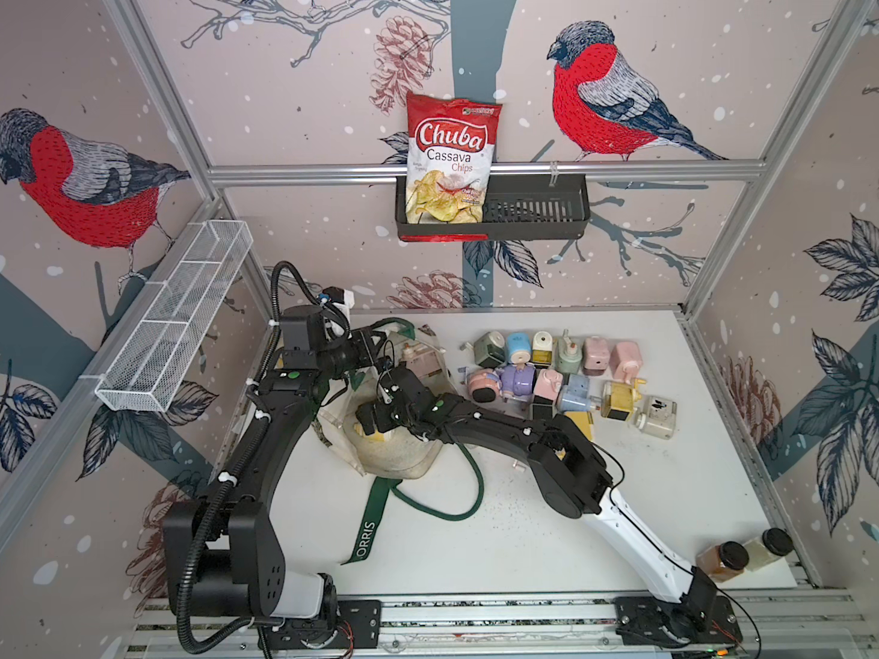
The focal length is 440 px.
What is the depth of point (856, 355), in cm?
74.0
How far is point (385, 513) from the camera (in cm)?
87.1
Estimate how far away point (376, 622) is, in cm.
74.4
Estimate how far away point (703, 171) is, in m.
0.95
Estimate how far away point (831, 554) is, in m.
0.81
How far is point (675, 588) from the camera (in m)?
0.64
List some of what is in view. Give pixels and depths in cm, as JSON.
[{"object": "pink square sharpener", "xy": [627, 358], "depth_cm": 103.5}, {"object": "purple sharpener", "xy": [521, 381], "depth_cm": 101.0}, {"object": "pale green sharpener", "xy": [569, 361], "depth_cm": 104.7}, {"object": "yellow black square sharpener", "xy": [617, 399], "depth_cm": 99.2}, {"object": "pink face sharpener", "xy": [483, 383], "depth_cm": 100.1}, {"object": "aluminium base rail", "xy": [439, 642], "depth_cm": 73.5}]
